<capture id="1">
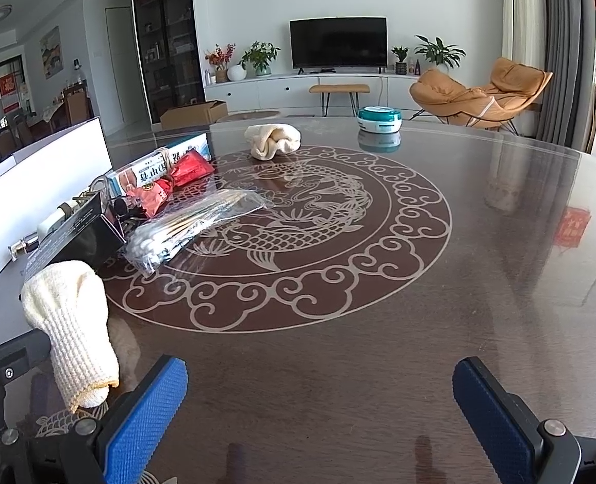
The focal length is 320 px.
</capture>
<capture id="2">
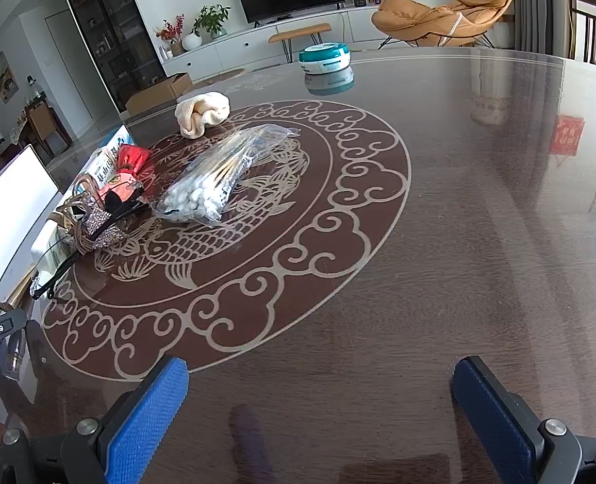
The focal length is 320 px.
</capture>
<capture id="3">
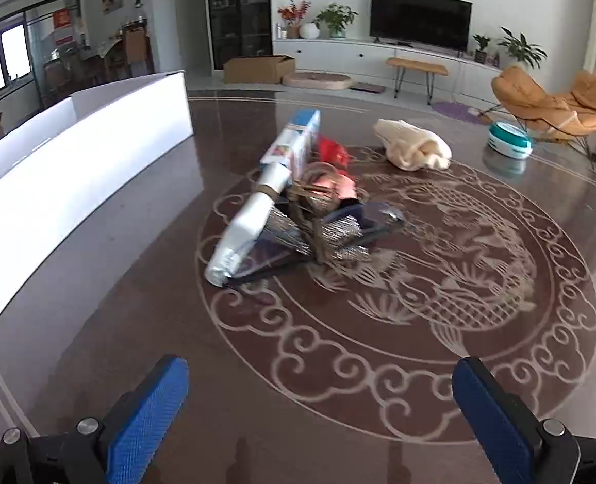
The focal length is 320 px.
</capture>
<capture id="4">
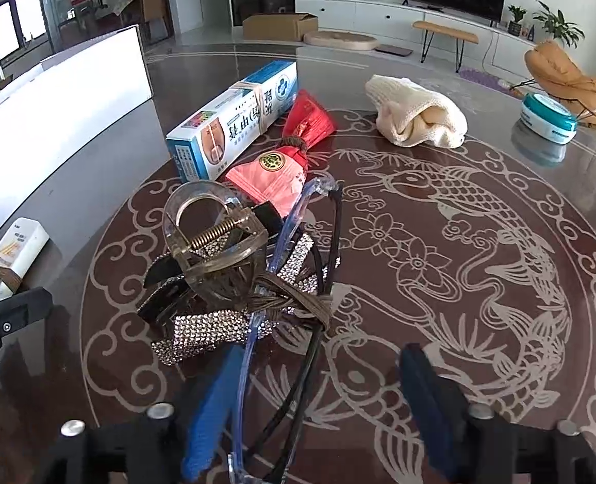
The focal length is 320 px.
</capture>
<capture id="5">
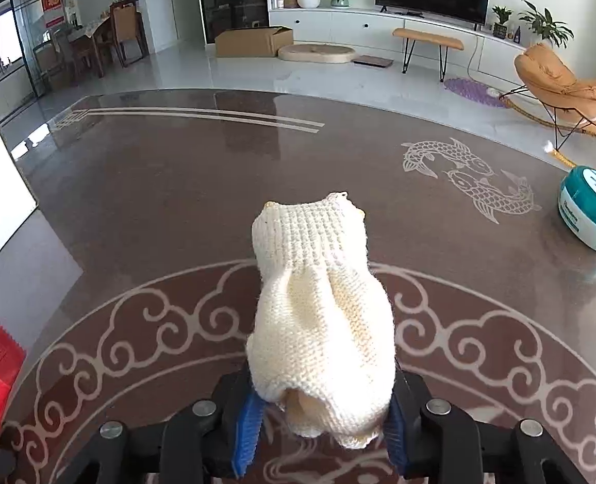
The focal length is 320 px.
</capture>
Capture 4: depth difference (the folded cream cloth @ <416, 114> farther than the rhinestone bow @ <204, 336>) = 4 in
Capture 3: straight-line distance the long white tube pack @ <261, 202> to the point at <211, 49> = 149 in
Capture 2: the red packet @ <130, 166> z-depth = 12 in
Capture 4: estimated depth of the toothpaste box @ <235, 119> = 8 in
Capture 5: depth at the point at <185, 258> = 7 in
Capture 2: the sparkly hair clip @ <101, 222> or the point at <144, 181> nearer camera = the sparkly hair clip @ <101, 222>
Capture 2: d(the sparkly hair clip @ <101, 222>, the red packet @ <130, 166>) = 4 in
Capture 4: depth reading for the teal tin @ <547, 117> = 10 in
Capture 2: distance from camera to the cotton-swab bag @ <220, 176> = 9 in
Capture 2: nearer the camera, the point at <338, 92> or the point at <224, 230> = the point at <224, 230>
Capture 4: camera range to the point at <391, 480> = 4 in
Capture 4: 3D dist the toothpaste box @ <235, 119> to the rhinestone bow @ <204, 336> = 6 in
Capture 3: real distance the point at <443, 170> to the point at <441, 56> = 101 in
